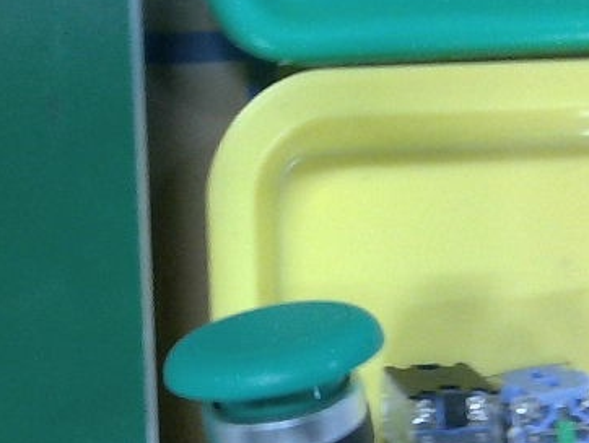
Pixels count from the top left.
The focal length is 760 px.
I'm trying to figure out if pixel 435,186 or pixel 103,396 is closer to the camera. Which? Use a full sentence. Of pixel 435,186 and pixel 103,396, nearest the camera position is pixel 103,396.
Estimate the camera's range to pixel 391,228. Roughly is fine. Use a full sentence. The picture puts pixel 391,228 at a depth of 259 mm.
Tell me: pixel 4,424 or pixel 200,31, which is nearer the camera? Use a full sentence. Between pixel 4,424 and pixel 200,31, the one closer to the camera is pixel 4,424.
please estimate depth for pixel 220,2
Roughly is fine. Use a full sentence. The z-distance from the camera to pixel 220,2 is 220 mm.
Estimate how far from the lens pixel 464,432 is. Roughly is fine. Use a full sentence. The camera sees pixel 464,432 at a depth of 237 mm.
